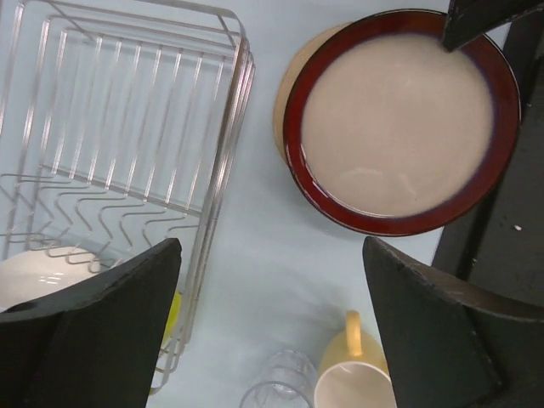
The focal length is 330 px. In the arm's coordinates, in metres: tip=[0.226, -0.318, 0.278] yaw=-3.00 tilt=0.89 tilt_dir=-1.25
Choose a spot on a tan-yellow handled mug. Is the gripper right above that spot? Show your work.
Tan-yellow handled mug: at (353, 378)
Going straight down, the gripper lands at: (320, 218)
Gap right in the picture ≈ 0.039 m
Gap up in the picture ≈ -0.158 m
Picture right, in the arm's axes = (cos(yaw), sin(yaw)) = (cos(-3.00), sin(-3.00)) = (-0.990, -0.141)
Picture up, in the arm's axes = (-sin(yaw), cos(yaw)) = (0.141, -0.990)
Move = gap right × picture right + gap up × picture up = 0.039 × (-0.990, -0.141) + (-0.158) × (0.141, -0.990) = (-0.061, 0.151) m
Target = tip + move = (0.226, -0.318) + (-0.061, 0.151) = (0.165, -0.167) m
Length of the move = √((-0.061)² + 0.151²) = 0.163 m
Lined up (within 0.02 m)? 0.163 ≥ 0.02, so no
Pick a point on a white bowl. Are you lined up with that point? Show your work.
White bowl: at (33, 276)
Going straight down, the gripper lands at: (320, 218)
Gap right in the picture ≈ -0.359 m
Gap up in the picture ≈ -0.073 m
Picture right, in the arm's axes = (cos(yaw), sin(yaw)) = (cos(-3.00), sin(-3.00)) = (-0.990, -0.141)
Picture up, in the arm's axes = (-sin(yaw), cos(yaw)) = (0.141, -0.990)
Move = gap right × picture right + gap up × picture up = -0.359 × (-0.990, -0.141) + (-0.073) × (0.141, -0.990) = (0.345, 0.123) m
Target = tip + move = (0.226, -0.318) + (0.345, 0.123) = (0.571, -0.195) m
Length of the move = √(0.345² + 0.123²) = 0.366 m
Lined up (within 0.02 m)? 0.366 ≥ 0.02, so no
